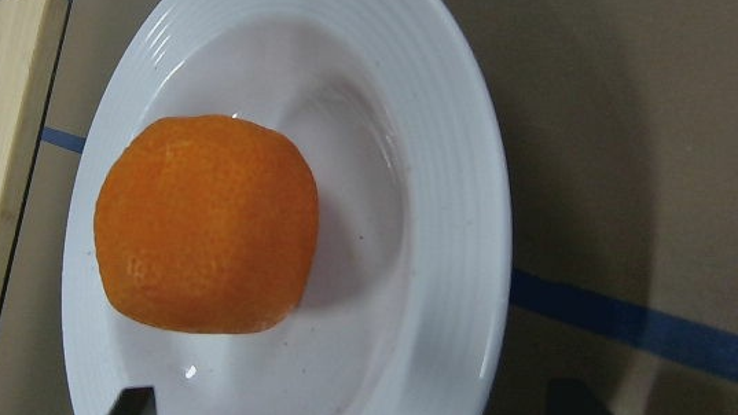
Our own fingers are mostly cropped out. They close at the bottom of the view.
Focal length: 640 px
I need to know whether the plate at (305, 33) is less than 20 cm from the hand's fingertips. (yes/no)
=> yes
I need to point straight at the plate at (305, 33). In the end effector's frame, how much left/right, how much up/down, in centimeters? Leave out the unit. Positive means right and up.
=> [-1.1, 9.8]
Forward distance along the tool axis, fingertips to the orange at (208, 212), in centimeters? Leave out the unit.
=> 2.4
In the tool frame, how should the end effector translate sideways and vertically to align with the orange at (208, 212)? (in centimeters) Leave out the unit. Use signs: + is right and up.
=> [-3.8, 4.4]
